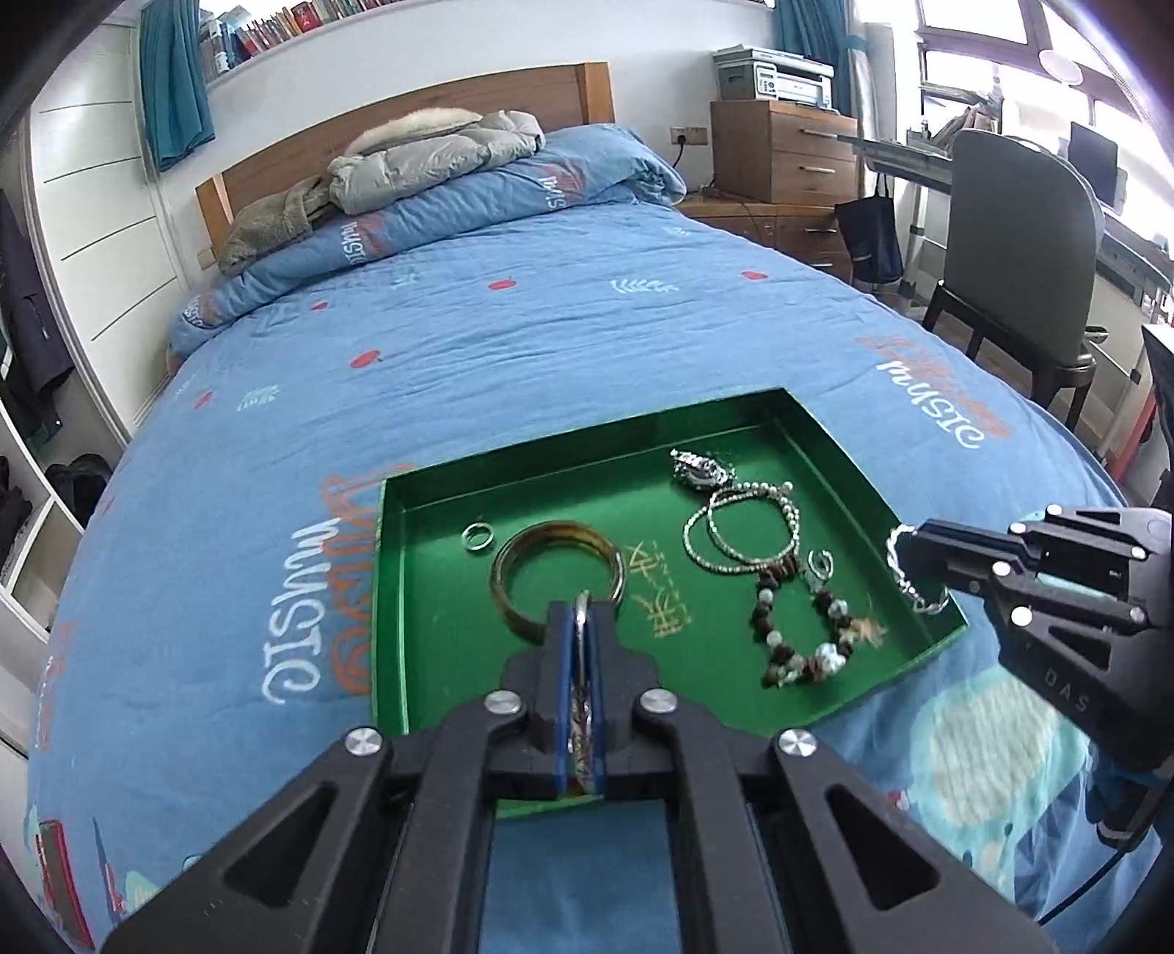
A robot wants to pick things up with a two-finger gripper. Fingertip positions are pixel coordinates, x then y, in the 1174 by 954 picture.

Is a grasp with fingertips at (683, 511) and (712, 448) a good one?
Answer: Yes

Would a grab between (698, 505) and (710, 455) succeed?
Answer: Yes

